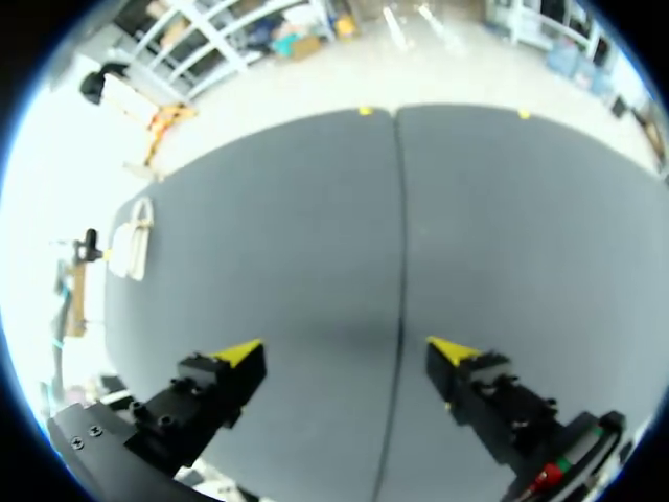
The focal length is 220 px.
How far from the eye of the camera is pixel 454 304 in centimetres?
20.9

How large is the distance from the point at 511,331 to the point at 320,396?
232mm

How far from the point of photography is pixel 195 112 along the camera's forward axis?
1.918 metres

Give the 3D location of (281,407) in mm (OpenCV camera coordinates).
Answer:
(-82, 193, 237)

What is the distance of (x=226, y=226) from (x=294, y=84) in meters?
1.879

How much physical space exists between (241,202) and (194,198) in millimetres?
150

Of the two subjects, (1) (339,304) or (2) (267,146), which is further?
(2) (267,146)

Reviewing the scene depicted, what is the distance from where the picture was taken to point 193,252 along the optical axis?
0.329m

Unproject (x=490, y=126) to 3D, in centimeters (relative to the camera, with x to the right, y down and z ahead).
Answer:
(21.0, -19.3, 22.5)

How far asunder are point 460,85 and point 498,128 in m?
1.591

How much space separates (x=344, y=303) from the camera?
0.241 m

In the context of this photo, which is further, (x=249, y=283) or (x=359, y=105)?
(x=359, y=105)

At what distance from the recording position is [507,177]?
21.1 cm

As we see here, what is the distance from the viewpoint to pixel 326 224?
0.868 ft

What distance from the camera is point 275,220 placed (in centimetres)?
28.7

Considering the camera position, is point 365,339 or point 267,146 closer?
point 365,339

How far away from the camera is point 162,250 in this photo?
1.213ft
